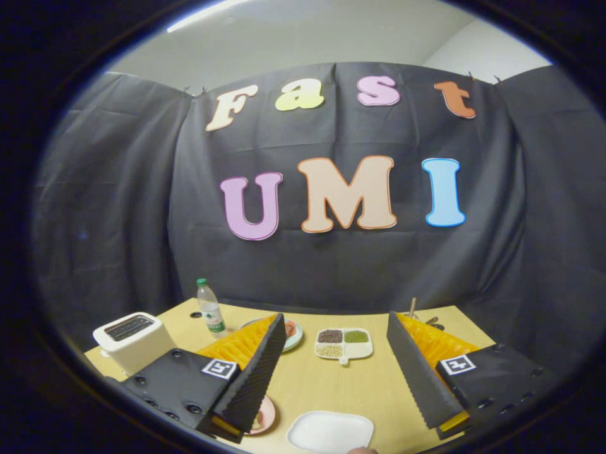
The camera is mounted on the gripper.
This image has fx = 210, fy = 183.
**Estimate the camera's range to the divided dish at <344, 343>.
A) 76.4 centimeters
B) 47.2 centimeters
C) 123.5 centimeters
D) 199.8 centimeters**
B

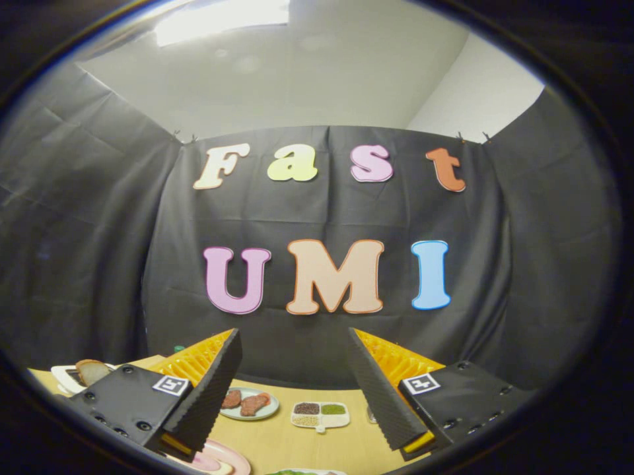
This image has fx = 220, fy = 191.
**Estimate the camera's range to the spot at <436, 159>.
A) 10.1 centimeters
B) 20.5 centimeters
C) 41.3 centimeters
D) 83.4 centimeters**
D

